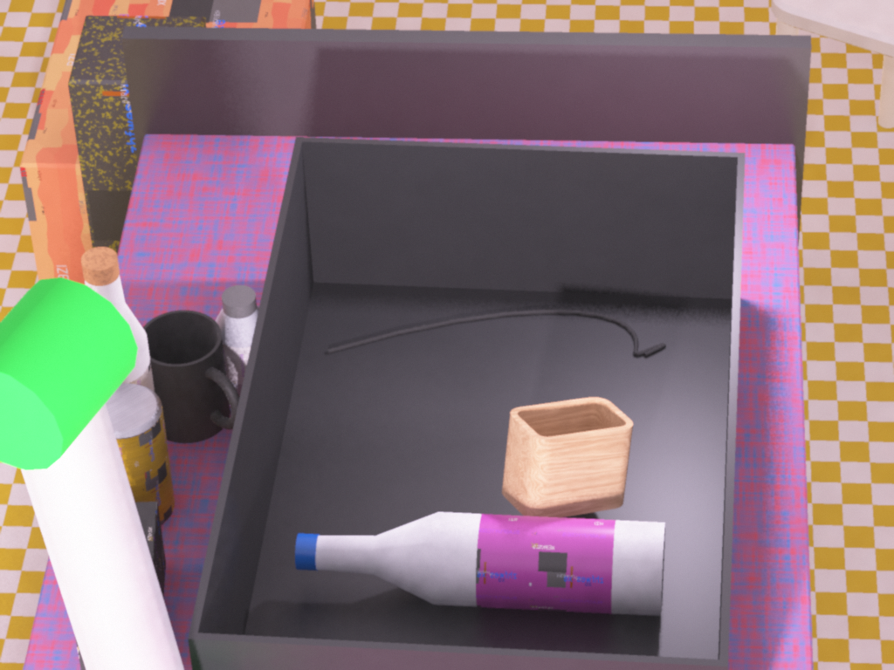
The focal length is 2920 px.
the bottle near [507, 562] estimated length	0.30 m
est. length of the mug near [190, 375]	0.11 m
the bottle near [507, 562] aperture needed	0.08 m
gripper opening for the mug near [190, 375]	0.06 m
sensor-to-bottle near [507, 562] distance	2.36 m
